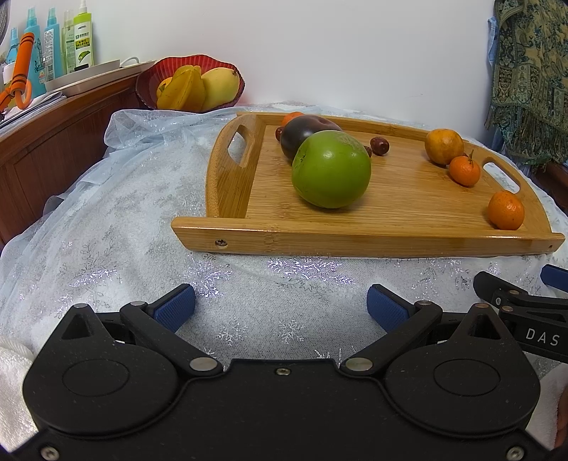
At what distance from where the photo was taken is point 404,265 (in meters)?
0.169

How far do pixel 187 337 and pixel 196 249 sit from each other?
62 mm

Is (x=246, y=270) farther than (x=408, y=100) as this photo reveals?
No

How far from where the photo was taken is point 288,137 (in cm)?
24.0

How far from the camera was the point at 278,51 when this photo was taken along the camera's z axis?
537 mm

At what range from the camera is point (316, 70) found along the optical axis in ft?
1.854

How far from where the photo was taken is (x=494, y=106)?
51.0cm

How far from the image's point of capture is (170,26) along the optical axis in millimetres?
475

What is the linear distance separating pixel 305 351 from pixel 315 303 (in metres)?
0.031

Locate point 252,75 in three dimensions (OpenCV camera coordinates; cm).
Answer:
(-7.2, -36.2, 57.4)

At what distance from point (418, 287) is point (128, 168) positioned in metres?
0.322

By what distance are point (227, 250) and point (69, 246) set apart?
0.515 feet

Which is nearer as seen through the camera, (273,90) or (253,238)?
(253,238)

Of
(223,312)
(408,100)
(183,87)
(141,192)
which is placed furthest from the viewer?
(408,100)

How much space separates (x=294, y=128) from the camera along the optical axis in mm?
236

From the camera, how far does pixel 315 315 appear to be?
14.5 cm

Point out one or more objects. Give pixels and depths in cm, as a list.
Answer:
- green fruit [331, 174]: 17.4 cm

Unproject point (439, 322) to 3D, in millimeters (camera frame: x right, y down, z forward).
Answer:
(59, 37, 81)
